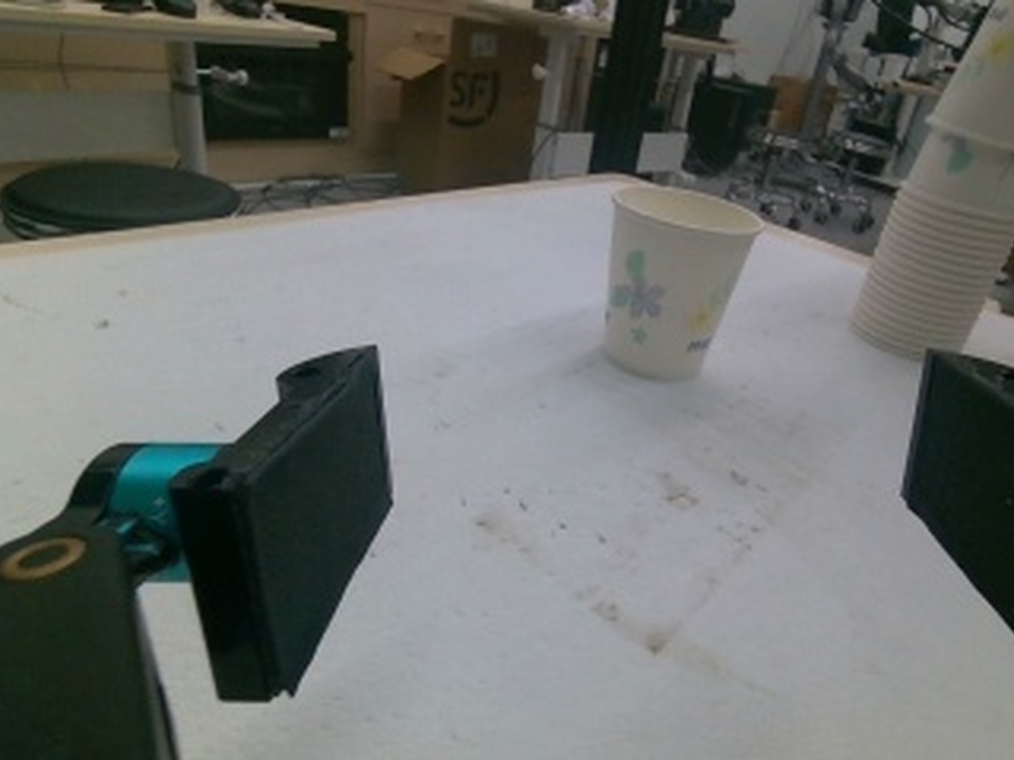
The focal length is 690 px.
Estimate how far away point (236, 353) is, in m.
0.301
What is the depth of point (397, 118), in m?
2.801
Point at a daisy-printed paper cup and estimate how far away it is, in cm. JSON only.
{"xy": [686, 232], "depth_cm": 30.0}
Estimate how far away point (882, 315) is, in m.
0.429
